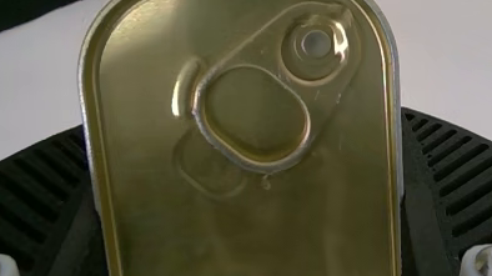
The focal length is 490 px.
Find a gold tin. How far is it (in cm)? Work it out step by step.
Location: (241, 109)
Endpoints: (94, 182), (400, 178)
Size in pixels = sqrt((400 - 94)**2 + (182 - 178)**2) = 306 px
Actual size ~ 5.3 cm
Depth = focal length * actual size / size in pixels = 490 * 5.3 / 306 = 8.5 cm
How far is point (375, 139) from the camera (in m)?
0.09
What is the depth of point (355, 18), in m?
0.08
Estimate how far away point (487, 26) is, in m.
0.24
